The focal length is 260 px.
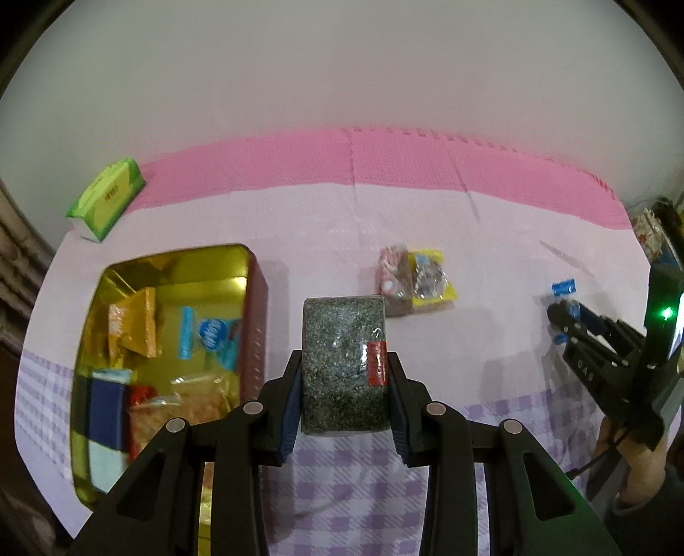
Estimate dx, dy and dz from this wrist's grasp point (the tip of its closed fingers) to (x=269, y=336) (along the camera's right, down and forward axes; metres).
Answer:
(-0.059, 0.003, 0.073)

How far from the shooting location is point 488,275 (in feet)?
0.754

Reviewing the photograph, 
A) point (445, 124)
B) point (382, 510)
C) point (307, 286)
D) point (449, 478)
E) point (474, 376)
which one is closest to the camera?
point (449, 478)

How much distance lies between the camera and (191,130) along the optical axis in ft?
1.098

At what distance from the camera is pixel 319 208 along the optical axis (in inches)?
10.79

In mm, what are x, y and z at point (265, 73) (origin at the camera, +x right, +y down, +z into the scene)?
(-112, -313, 273)

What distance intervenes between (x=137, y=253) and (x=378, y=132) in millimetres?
383

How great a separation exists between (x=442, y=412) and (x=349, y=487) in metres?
0.125

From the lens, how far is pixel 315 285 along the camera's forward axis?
22.7 centimetres

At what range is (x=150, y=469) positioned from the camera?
4.4 cm

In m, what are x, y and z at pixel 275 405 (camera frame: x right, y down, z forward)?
(-0.022, 0.038, 0.079)

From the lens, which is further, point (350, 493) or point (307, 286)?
point (307, 286)

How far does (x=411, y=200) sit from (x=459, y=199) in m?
0.063

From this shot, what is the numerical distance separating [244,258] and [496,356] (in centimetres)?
22.4

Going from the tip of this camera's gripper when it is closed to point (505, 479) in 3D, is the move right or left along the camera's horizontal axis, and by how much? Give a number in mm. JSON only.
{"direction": "right", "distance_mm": 43}

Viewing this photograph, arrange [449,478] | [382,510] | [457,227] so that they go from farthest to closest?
1. [457,227]
2. [382,510]
3. [449,478]

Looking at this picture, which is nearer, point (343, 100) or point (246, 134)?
point (343, 100)

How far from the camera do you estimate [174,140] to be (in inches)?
13.54

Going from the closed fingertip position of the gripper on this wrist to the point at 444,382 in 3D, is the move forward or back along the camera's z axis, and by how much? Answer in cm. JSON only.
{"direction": "forward", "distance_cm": 5.2}

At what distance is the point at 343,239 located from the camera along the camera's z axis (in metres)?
0.252

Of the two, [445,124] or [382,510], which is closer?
[382,510]

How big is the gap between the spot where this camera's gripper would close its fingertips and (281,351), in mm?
83

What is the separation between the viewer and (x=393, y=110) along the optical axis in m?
0.330

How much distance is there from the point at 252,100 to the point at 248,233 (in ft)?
0.785

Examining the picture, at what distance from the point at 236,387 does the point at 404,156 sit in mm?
343

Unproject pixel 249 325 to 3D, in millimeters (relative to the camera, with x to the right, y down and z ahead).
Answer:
(-61, 23, 165)

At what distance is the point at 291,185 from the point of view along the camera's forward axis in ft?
0.972
